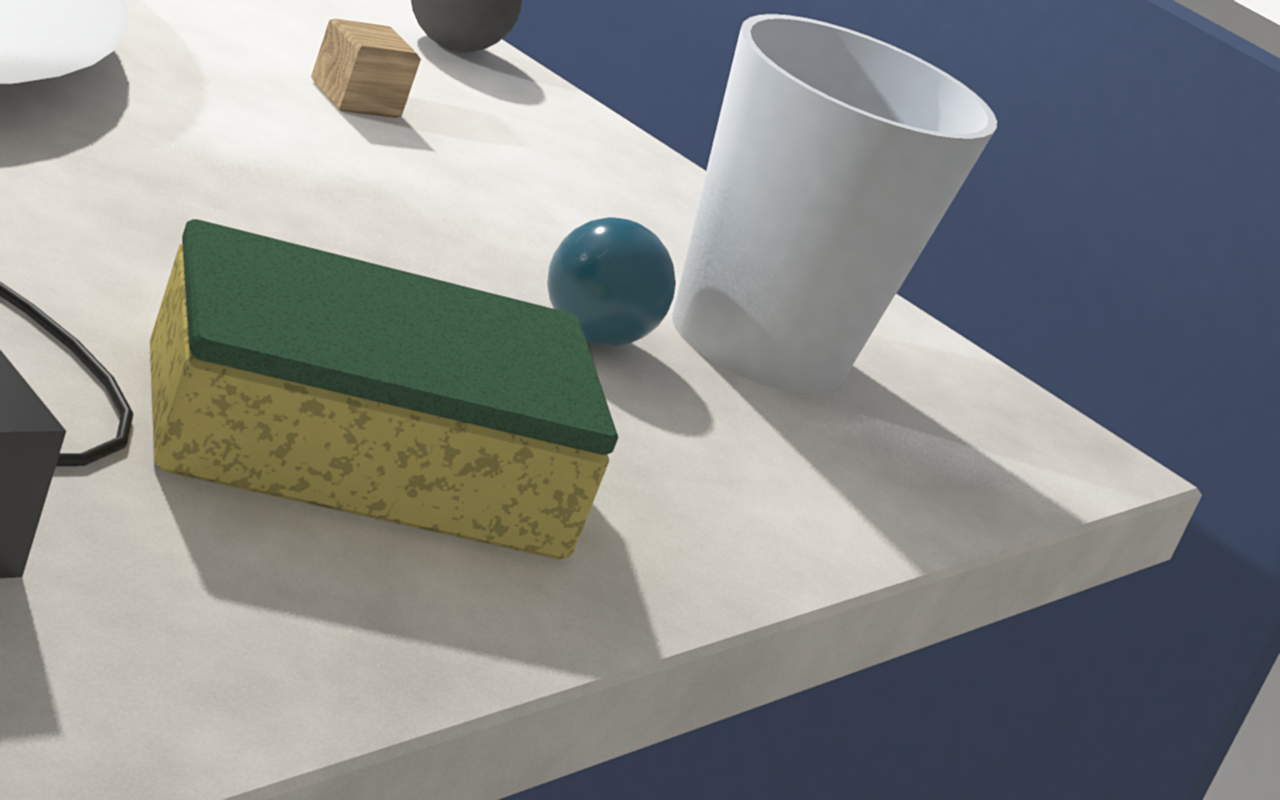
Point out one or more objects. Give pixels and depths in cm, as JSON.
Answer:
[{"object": "block", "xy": [365, 68], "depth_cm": 96.5}, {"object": "ball", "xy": [612, 280], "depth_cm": 84.5}]

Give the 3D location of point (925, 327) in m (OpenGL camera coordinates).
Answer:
(0.100, 0.026, -0.984)

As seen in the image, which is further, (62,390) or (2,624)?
(62,390)

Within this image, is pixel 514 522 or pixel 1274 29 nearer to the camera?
pixel 514 522

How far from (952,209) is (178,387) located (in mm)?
489

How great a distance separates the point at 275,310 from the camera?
2.348 feet

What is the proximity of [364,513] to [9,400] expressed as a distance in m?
0.119

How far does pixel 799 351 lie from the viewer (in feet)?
2.893

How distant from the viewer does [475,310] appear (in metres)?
0.760

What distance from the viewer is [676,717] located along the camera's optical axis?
28.66 inches

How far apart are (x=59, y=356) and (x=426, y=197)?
0.214 metres

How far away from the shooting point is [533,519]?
72.6cm

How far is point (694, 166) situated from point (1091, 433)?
19.3 cm

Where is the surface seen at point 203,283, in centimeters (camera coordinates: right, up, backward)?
(-11.2, 3.0, -71.5)

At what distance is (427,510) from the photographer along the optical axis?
2.362 feet

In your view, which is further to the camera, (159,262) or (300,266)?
(159,262)

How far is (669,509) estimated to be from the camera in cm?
78.5

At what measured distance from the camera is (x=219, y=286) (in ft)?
2.351
